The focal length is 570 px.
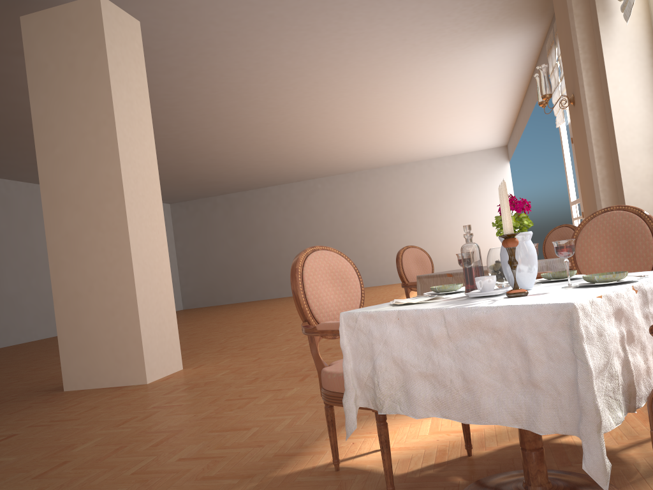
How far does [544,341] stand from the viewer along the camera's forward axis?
1321 mm

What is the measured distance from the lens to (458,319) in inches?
58.5

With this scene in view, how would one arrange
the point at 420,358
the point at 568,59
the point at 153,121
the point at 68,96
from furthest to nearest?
the point at 153,121 > the point at 68,96 > the point at 568,59 > the point at 420,358

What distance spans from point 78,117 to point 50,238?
1.17m

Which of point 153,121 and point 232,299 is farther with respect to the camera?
point 232,299

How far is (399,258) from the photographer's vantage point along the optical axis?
4.92 metres

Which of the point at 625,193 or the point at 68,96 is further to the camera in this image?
the point at 68,96

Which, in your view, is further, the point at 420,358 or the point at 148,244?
the point at 148,244

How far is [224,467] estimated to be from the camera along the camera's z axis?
2533mm

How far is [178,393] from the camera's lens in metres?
4.47

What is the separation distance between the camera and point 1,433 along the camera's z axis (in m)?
3.86

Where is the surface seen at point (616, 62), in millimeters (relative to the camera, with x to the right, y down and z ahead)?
(2161, -1406, 4207)

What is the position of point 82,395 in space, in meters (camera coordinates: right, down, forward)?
(-2.15, 1.26, 4.98)

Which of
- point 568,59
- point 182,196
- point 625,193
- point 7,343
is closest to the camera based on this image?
point 625,193

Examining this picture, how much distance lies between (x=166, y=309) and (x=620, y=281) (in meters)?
4.76

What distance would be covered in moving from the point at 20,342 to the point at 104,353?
32.6 feet

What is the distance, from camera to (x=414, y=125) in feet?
45.3

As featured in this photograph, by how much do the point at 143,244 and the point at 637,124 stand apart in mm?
4297

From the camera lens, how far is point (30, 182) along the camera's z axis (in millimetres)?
14454

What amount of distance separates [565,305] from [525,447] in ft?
2.29

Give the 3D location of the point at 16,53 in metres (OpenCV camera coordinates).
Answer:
(-3.89, -2.48, 7.09)

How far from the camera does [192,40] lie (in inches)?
291

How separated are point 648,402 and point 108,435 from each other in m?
3.04
